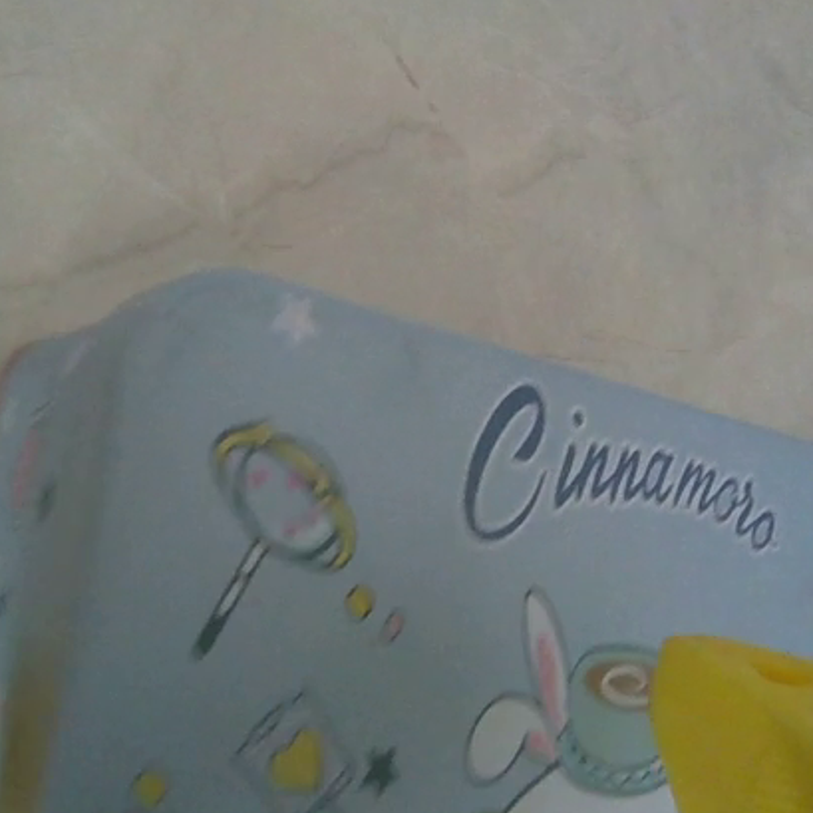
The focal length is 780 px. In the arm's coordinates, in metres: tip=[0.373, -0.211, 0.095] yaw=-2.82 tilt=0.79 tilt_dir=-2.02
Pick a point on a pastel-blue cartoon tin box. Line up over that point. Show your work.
Pastel-blue cartoon tin box: pixel (330, 575)
Going straight down, the gripper lands at: (319, 679)
Error right in the image ≈ 0.000 m
Error up in the image ≈ 0.013 m
Image right, in the arm's axes = (cos(yaw), sin(yaw)) = (cos(-2.82), sin(-2.82)) = (-0.949, -0.316)
Image up, in the arm's axes = (-sin(yaw), cos(yaw)) = (0.316, -0.949)
Move = error right × image right + error up × image up = 0.000 × (-0.949, -0.316) + 0.013 × (0.316, -0.949) = (0.004, -0.012) m
Goal = tip + move = (0.373, -0.211) + (0.004, -0.012) = (0.377, -0.223) m
Distance to move = √(0.004² + (-0.012)²) = 0.013 m
Lined up to begin with (within 0.02 m)? 0.013 < 0.02, so yes
